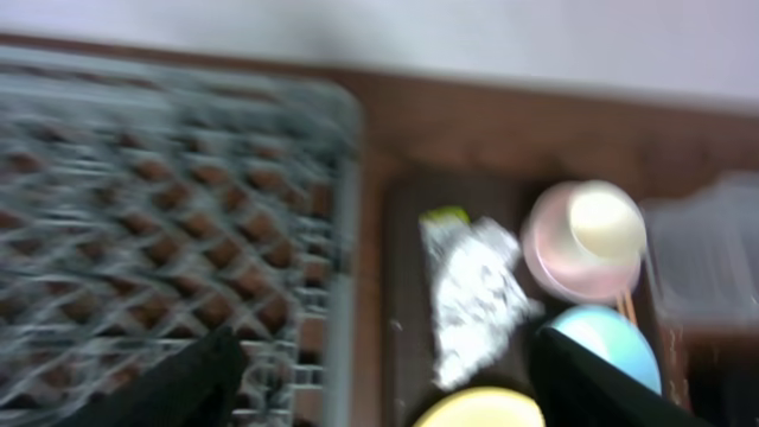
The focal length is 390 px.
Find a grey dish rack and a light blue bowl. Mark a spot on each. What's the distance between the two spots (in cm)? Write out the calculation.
Grey dish rack: pixel (180, 166), depth: about 38.0 cm
Light blue bowl: pixel (591, 324), depth: about 38.1 cm
Gap across the image: about 43.7 cm
Depth gap = 38.1 - 38.0 = 0.1 cm
Straight-line distance = sqrt(gap across the image^2 + depth gap^2) = sqrt(43.7^2 + 0.1^2) = 43.7 cm
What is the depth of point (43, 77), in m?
0.322
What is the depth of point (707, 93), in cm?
52.9
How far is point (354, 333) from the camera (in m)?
0.368
